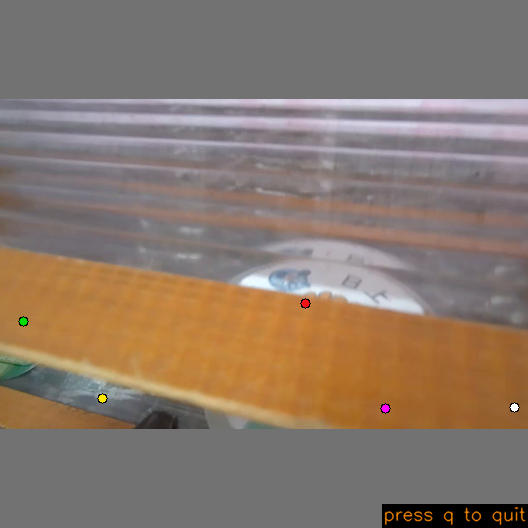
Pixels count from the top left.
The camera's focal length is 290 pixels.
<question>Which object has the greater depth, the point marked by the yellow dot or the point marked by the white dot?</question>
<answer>point marked by the yellow dot</answer>
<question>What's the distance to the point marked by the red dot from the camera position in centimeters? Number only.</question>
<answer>5.1</answer>
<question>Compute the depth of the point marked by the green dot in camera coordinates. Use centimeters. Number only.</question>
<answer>6.5</answer>
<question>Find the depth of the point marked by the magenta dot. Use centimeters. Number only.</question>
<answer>4.0</answer>
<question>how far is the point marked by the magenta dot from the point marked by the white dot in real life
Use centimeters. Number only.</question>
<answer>1.8</answer>
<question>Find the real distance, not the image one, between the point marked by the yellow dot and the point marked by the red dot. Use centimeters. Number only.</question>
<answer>22.0</answer>
